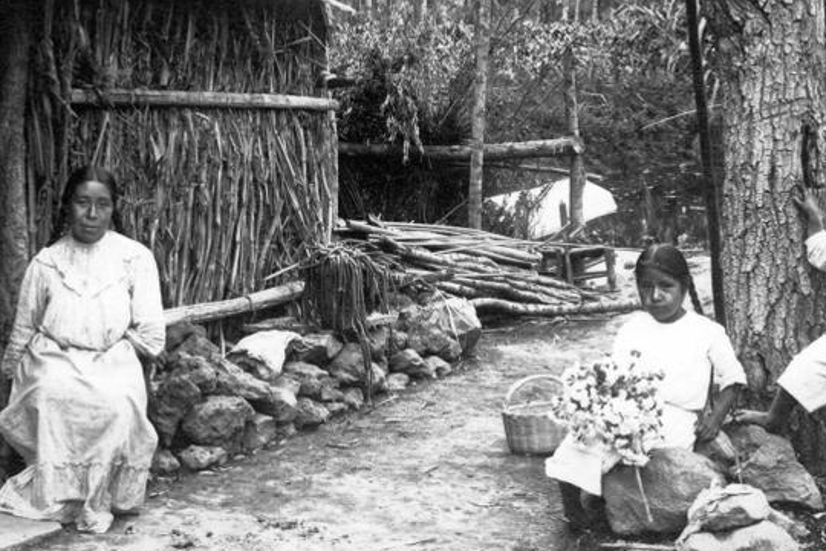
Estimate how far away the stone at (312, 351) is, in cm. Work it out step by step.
Edge pixels: (290, 349), (342, 349)
Actual size ≈ 31.4 cm
Size in pixels = 342 - 290 = 52 px
Focal length ≈ 1070 px
Distance = focal length * actual size / size in pixels = 1070 * 31.4 / 52 = 646.1 cm
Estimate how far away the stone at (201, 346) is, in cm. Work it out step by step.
Edge pixels: (176, 345), (220, 358)
Actual size ≈ 25.5 cm
Size in pixels = sqrt((220 - 176)^2 + (358 - 345)^2) = 46 px
Distance = focal length * actual size / size in pixels = 1070 * 25.5 / 46 = 593.2 cm
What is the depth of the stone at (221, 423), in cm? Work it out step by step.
Edge pixels: (183, 419), (251, 419)
Actual size ≈ 34.3 cm
Size in pixels = 251 - 183 = 68 px
Distance = focal length * actual size / size in pixels = 1070 * 34.3 / 68 = 539.7 cm
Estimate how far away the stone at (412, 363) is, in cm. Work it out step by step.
Edge pixels: (388, 359), (431, 371)
Actual size ≈ 29.9 cm
Size in pixels = sqrt((431 - 388)^2 + (371 - 359)^2) = 45 px
Distance = focal length * actual size / size in pixels = 1070 * 29.9 / 45 = 711.0 cm
